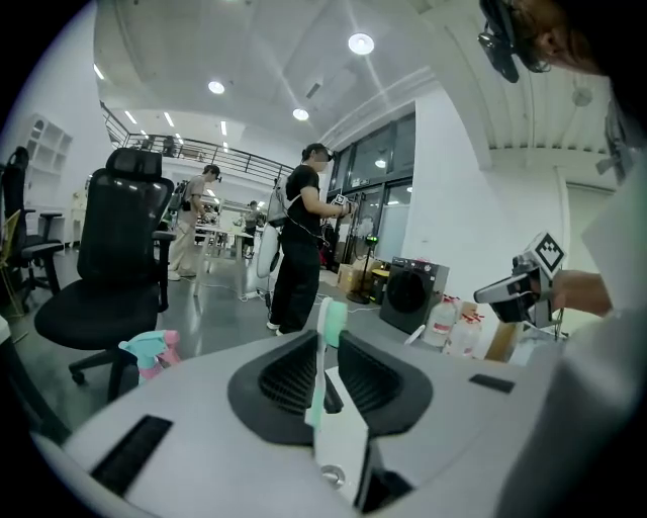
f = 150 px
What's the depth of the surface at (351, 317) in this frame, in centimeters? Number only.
182.3
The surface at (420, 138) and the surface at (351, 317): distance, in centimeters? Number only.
346.0
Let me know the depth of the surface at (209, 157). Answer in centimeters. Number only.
408.8
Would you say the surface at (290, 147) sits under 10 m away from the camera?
yes
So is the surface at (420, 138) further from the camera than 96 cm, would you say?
yes
